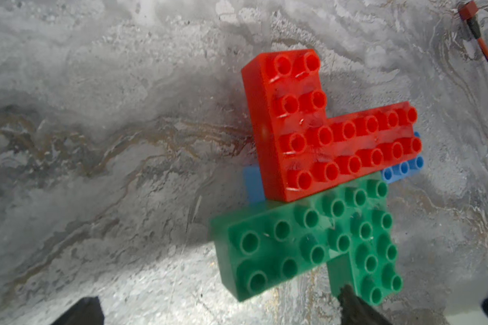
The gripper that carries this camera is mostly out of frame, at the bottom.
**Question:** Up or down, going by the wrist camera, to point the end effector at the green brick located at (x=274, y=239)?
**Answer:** up

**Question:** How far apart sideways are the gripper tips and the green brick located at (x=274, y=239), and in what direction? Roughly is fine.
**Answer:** right by 1 inch

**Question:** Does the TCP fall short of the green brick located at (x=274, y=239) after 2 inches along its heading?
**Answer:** nope

